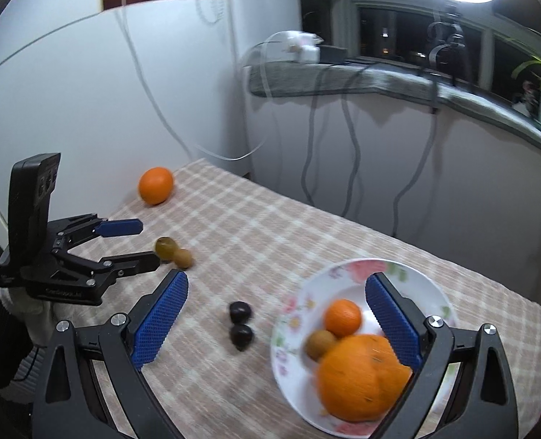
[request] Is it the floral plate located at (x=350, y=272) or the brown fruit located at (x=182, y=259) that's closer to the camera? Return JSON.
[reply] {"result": "floral plate"}
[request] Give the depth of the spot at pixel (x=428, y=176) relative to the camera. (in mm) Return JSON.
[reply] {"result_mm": 347}
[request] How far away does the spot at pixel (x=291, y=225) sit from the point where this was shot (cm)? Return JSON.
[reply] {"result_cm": 31.5}
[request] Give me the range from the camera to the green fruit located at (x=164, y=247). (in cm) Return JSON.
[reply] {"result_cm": 27.4}
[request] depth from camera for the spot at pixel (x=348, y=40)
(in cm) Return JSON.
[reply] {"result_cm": 79.7}
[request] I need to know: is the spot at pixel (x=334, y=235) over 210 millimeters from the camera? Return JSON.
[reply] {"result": true}
